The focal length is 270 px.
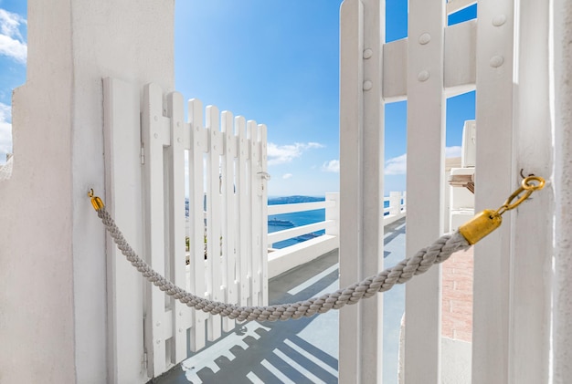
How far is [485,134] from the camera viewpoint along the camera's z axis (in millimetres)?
617

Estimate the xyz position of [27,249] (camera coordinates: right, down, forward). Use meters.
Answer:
(-1.05, 0.23, 1.10)

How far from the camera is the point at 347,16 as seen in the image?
0.75 meters

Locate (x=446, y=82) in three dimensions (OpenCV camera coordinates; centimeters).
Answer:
(40, -27, 67)

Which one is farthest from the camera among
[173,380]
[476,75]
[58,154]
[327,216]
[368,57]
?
[327,216]

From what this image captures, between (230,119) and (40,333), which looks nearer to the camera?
(40,333)

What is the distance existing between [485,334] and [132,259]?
1.03 meters

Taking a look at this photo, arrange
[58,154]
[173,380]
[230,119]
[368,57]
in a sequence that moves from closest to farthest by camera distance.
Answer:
[368,57]
[58,154]
[173,380]
[230,119]

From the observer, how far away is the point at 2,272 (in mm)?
1188

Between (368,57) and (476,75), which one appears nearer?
(476,75)

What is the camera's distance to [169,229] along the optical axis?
4.20 ft

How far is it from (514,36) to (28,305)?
180 centimetres

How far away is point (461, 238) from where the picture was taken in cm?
48

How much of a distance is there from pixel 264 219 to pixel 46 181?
1271 mm

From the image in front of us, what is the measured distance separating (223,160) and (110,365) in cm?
109

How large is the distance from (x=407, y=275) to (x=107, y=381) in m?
1.22

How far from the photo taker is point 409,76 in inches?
26.9

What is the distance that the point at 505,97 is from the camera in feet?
1.95

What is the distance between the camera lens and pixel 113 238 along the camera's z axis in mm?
948

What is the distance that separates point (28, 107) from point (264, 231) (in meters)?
1.43

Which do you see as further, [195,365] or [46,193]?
[195,365]

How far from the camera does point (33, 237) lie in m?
1.08

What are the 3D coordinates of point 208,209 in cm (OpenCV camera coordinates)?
(-44, 10, 153)
